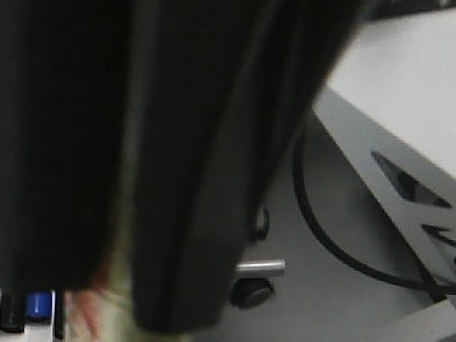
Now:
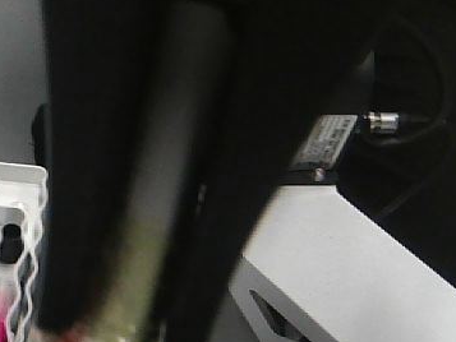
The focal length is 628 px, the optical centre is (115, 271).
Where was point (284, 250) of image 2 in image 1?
[410, 100]
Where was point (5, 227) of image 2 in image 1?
hidden
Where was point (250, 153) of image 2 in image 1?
moved
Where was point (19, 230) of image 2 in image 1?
hidden
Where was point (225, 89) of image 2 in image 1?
moved
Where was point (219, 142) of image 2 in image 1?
moved
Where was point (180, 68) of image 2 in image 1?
moved
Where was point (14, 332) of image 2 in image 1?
hidden
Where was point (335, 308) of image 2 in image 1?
out of view
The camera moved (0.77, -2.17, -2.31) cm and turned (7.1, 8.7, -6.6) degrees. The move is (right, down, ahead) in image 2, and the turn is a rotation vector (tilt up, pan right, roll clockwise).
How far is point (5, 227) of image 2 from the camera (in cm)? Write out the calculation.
Match in image 1: hidden, so can't triangulate
Estimated depth ≈ 46.0 cm
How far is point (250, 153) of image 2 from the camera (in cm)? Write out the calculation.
Match in image 1: it moved, so can't triangulate
Estimated depth ≈ 9.9 cm
